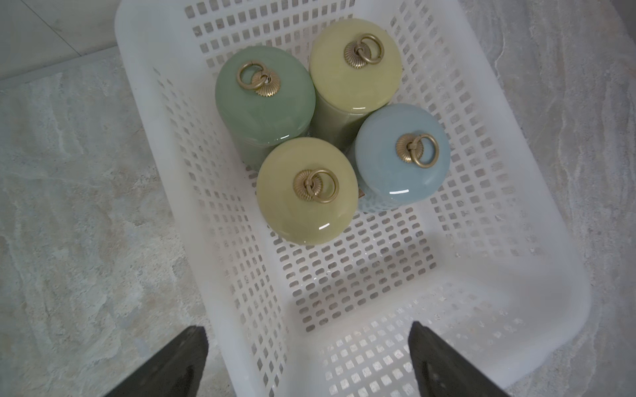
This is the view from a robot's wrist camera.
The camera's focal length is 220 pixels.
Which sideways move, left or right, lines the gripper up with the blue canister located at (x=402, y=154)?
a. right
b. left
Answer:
a
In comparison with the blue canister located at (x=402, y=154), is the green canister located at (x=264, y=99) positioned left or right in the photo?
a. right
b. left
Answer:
b
